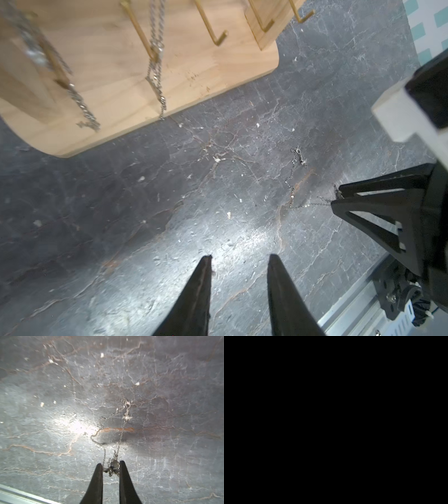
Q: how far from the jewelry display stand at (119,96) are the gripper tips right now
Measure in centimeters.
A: Roughly 15.2 centimeters.
